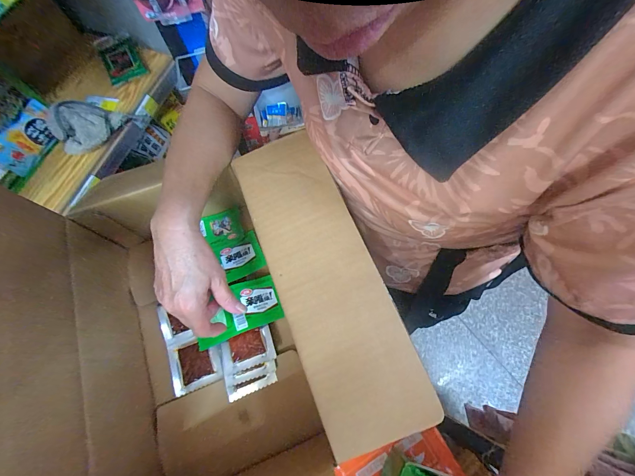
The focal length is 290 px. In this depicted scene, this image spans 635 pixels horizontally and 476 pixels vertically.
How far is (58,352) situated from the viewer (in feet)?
0.923

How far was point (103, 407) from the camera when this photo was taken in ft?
1.020

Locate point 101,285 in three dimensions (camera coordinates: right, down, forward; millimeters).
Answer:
(-282, 62, 376)

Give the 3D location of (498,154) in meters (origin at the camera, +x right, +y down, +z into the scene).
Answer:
(0.112, -0.052, 0.178)

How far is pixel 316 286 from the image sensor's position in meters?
0.309

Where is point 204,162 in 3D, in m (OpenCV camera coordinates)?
(-0.135, -0.091, 0.346)

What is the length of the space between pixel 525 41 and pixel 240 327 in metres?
0.392

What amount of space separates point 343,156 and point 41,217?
351 millimetres

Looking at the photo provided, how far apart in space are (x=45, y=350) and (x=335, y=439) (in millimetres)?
280

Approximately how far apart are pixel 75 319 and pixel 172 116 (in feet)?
2.319

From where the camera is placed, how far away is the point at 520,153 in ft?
0.571

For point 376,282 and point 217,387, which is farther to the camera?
point 217,387

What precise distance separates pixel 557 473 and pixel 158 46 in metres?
1.063

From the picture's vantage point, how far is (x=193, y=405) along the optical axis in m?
0.383

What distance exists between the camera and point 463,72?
17.0 cm

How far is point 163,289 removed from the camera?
1.013 feet

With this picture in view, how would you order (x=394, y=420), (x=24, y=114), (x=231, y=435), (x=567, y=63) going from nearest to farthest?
1. (x=567, y=63)
2. (x=394, y=420)
3. (x=231, y=435)
4. (x=24, y=114)

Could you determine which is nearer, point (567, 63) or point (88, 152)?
point (567, 63)

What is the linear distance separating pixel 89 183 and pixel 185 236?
0.473m

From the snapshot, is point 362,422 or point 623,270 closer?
point 623,270

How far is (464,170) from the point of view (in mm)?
202

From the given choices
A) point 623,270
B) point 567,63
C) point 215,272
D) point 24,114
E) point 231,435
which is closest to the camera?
point 567,63

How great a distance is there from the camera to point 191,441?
1.187ft
